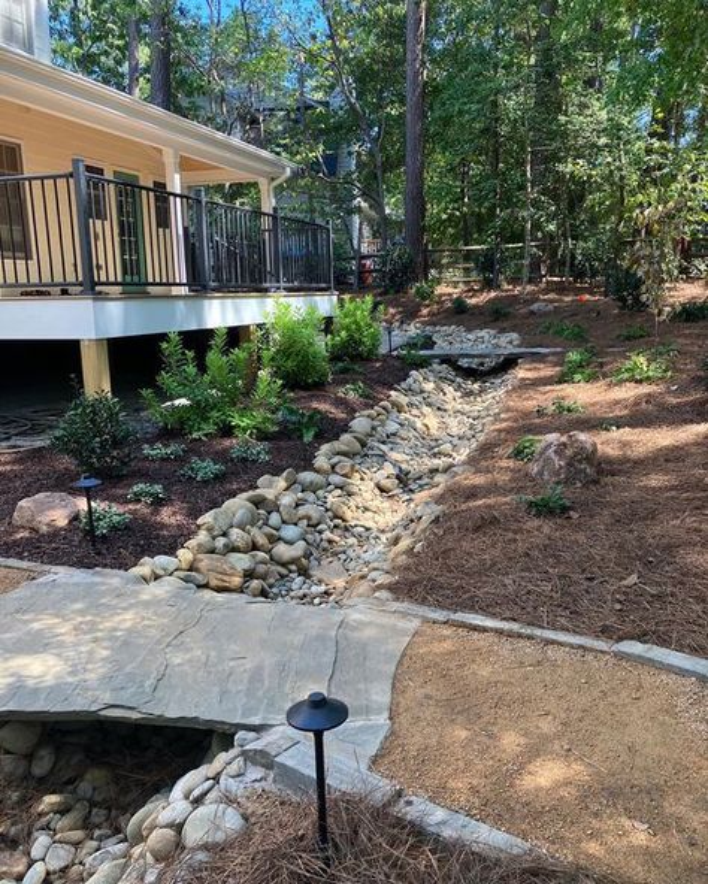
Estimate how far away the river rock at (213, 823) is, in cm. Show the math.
Opposite edges: (180, 835), (245, 822)
Actual size ≈ 19.2 cm
Size in pixels = √((245 - 180)² + (835 - 822)²) = 66 px
Focal length ≈ 710 px
Distance = focal length · actual size / size in pixels = 710 · 19.2 / 66 = 206.5 cm
